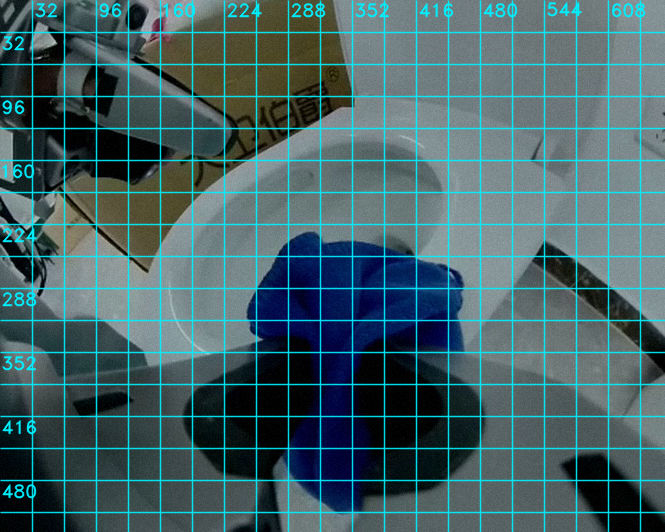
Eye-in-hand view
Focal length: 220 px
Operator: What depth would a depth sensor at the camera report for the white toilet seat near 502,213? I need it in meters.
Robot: 0.144 m or so.
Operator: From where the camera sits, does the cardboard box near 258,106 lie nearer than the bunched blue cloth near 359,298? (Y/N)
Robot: N
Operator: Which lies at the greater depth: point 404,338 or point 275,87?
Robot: Point 275,87 is more distant.
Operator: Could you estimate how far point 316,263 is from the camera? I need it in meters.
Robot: Close to 0.113 m.
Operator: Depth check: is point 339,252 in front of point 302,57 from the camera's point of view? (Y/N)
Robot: Y
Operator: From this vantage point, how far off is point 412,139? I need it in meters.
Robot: Its depth is about 0.224 m.
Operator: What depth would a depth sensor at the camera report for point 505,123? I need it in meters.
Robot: Point 505,123 sits about 0.165 m away.
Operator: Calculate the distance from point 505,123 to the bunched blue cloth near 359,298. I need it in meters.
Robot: Looks like 0.248 m.
